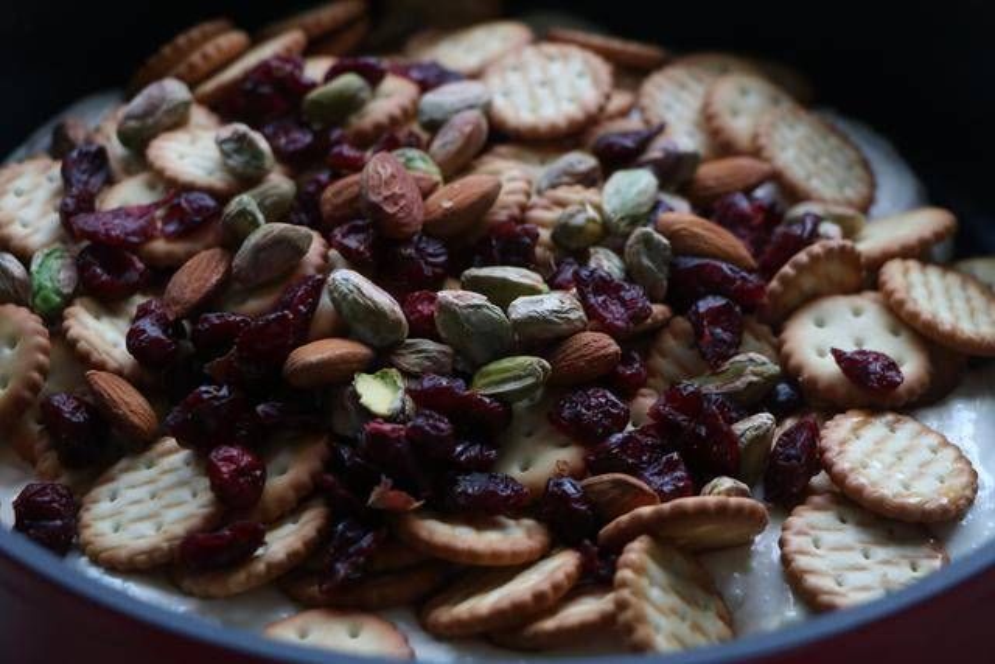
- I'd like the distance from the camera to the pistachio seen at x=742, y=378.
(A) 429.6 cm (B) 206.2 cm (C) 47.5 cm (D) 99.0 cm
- (C)
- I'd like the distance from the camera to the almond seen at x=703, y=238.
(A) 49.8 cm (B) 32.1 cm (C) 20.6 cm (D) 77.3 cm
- (A)
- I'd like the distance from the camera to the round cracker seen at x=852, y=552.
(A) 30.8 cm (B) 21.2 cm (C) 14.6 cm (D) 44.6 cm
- (D)
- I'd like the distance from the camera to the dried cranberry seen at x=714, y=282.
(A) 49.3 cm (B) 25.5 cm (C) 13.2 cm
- (A)
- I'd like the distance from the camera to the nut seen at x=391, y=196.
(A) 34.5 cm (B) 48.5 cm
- (B)
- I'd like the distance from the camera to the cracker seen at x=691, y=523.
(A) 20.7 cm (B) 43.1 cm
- (B)
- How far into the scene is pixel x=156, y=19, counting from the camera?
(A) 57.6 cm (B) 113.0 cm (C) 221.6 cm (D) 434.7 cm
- (A)
